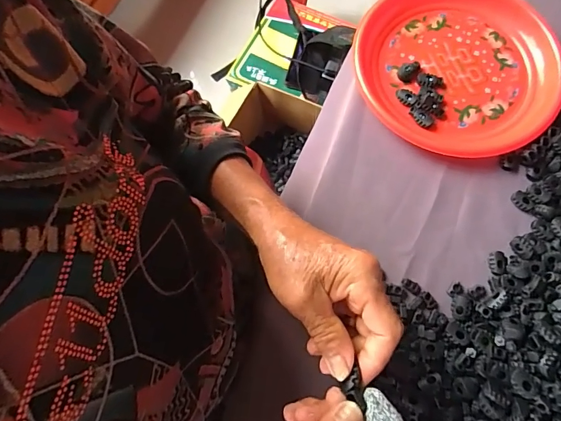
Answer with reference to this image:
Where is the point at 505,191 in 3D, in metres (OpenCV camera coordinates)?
(0.231, -0.020, 0.394)

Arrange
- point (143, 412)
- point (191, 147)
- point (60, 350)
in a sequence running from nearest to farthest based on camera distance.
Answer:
point (60, 350) < point (143, 412) < point (191, 147)

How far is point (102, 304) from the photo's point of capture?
21.6cm

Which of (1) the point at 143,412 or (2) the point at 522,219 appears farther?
(2) the point at 522,219

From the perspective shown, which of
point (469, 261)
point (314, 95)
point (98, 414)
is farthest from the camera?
point (314, 95)

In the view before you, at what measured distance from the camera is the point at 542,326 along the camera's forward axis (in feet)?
1.091

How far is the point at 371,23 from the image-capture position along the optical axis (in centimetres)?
43.7

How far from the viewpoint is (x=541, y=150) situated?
0.385 metres

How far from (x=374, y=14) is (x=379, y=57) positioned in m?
0.048

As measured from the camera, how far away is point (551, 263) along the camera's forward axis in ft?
1.207

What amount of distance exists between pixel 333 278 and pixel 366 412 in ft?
0.255

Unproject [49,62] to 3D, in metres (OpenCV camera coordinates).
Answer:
(-0.116, -0.076, 0.208)

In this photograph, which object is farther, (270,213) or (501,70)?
(501,70)

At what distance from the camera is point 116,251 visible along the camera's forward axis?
0.220 metres

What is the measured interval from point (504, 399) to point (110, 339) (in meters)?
0.296

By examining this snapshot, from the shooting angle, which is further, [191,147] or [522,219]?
[522,219]

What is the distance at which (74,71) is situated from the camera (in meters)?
0.220

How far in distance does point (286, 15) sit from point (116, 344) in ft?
3.191

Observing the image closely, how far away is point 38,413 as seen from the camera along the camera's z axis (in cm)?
19.1

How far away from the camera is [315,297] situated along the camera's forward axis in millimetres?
251

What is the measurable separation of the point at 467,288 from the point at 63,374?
1.066 feet

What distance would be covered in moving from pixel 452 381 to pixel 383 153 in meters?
0.219

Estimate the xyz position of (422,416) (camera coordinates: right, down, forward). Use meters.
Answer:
(0.120, 0.170, 0.346)
